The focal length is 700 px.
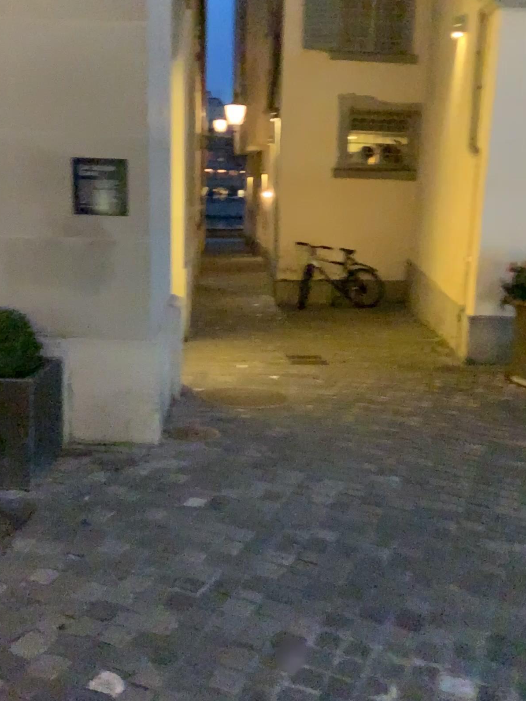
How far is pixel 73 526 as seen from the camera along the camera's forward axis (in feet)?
9.24

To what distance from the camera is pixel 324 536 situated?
2.88 m

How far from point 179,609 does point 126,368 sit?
1650 millimetres

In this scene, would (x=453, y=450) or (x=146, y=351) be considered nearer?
(x=146, y=351)

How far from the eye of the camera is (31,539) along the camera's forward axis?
2.69 m

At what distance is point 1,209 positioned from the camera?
3.52 m

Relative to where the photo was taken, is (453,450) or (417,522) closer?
(417,522)

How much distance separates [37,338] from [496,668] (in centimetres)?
262

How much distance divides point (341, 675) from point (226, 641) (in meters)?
0.36

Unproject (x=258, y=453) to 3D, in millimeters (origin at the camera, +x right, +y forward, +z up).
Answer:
(-22, 3793, -558)

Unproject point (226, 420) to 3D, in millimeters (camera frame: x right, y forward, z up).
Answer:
(-230, 4352, -437)

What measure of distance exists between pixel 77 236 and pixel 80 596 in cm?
189

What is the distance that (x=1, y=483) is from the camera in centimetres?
314

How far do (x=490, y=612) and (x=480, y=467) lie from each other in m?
1.46

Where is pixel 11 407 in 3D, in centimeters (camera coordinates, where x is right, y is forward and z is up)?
(-113, 314, -26)

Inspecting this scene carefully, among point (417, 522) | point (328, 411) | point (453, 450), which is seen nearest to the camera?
point (417, 522)

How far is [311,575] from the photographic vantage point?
101 inches

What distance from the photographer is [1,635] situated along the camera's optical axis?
2.10 meters

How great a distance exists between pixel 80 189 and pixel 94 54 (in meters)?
0.66

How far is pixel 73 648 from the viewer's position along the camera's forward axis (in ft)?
6.76

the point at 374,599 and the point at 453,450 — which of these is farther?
the point at 453,450

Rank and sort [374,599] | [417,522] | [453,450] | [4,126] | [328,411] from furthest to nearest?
1. [328,411]
2. [453,450]
3. [4,126]
4. [417,522]
5. [374,599]

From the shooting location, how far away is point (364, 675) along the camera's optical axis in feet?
6.62
